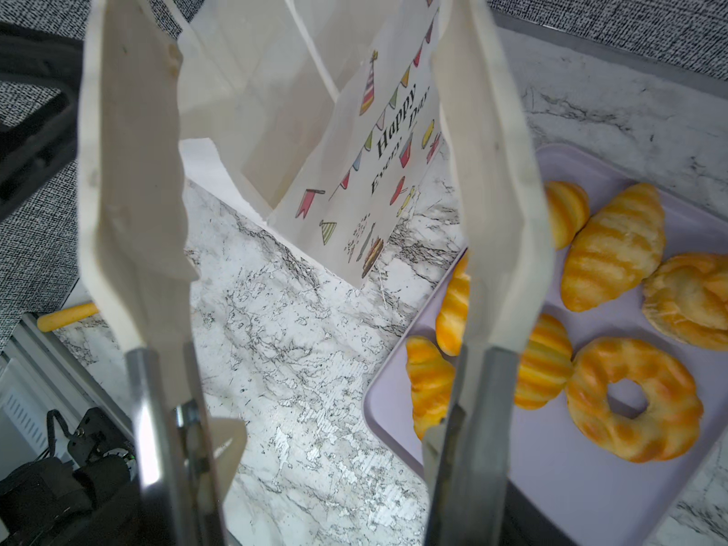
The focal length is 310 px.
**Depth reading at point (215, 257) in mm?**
427 millimeters

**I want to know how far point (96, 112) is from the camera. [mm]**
56 millimeters

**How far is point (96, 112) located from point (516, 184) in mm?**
87 millimeters

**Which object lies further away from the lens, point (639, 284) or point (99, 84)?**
point (639, 284)

